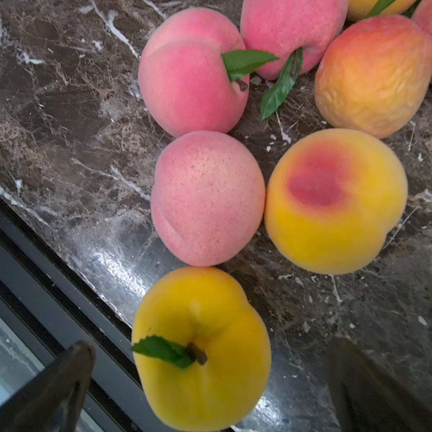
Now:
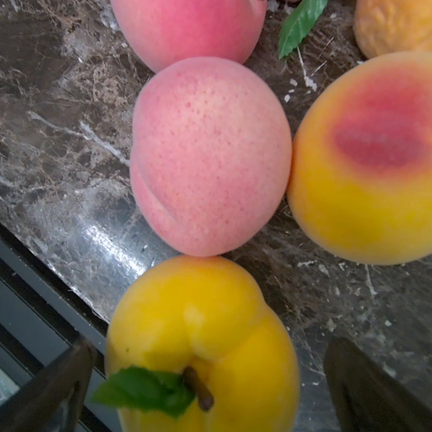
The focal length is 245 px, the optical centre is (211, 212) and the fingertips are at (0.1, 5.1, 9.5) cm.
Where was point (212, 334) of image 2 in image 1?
[208, 317]
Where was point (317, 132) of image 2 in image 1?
[279, 180]
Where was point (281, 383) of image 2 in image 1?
[255, 354]
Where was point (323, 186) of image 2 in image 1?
[283, 218]
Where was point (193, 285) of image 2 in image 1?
[194, 284]
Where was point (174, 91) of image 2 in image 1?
[184, 157]
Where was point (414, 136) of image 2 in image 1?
[335, 186]
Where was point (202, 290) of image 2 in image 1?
[201, 288]
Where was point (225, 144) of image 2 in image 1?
[215, 191]
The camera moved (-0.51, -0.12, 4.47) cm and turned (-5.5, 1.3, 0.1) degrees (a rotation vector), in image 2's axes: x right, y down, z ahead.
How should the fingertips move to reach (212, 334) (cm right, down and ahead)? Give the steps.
Same point in image 1: (208, 317)
Lens distortion: small
With the camera's turn undone = (208, 317) rotated by (5.5, -1.3, -0.1) degrees = (203, 290)
Parallax in y = 290 − 334 = -44 px
Pixels from centre = 290 − 212 = 78 px
Depth = (focal length × move down − pixels from centre × move ahead) / parallax = (245 × (-0.12) − 78 × 4.47) / (-44) = (-29.4 − 348.66) / (-44) = -378.06 / (-44) = 8.6 cm
Right of the camera ≈ 0.1 cm
Down from the camera ≈ 4.0 cm
Offset = (right, down, depth) − fingertips = (0.1, 4.0, 8.6) − (0.1, 5.1, 9.5) = (0.0, -1.1, -0.9) cm
Would the fingertips close on that exact spot? maybe
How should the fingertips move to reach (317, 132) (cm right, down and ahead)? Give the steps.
Same point in image 1: (279, 180)
Lens distortion: small
With the camera's turn undone = (279, 180) rotated by (5.5, -1.3, -0.1) degrees = (274, 156)
Parallax in x = 274 − 317 = -43 px
Pixels from centre = 274 − 211 = 63 px
Depth = (focal length × move right − pixels from centre × move ahead) / parallax = (245 × (-0.51) − 63 × 4.47) / (-43) = (-124.95 − 281.61) / (-43) = -406.56 / (-43) = 9.5 cm
Right of the camera ≈ 4.1 cm
Down from the camera ≈ -2.9 cm
Offset = (right, down, depth) − fingertips = (4.1, -2.9, 9.5) − (0.1, 5.1, 9.5) = (4.0, -8.0, 0.0) cm
Would the fingertips close on that exact spot? no
